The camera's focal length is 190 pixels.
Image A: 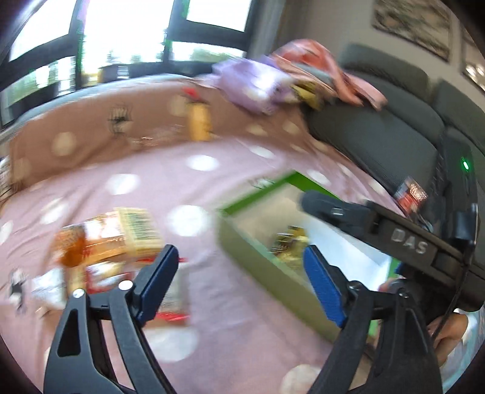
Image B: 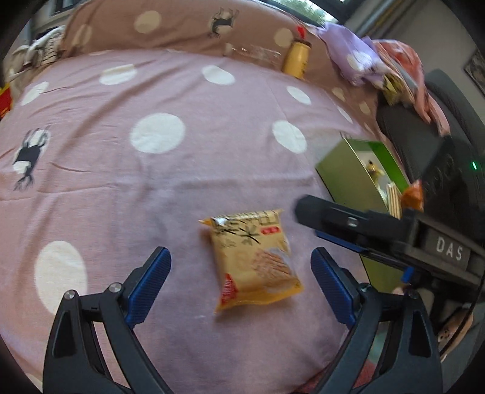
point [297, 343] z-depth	13 centimeters
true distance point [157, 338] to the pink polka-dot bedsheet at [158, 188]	13 centimeters
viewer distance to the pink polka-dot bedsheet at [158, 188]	16 centimeters
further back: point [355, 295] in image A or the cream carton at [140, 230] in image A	The cream carton at [140, 230] in image A
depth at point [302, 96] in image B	38 centimeters
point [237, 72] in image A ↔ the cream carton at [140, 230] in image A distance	61 centimeters
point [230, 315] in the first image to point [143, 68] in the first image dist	129 centimeters
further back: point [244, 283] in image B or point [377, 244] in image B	Point [244, 283] in image B
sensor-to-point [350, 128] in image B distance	41 centimeters
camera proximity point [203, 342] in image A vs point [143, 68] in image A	Point [203, 342] in image A
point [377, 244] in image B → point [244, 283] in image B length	9 centimeters
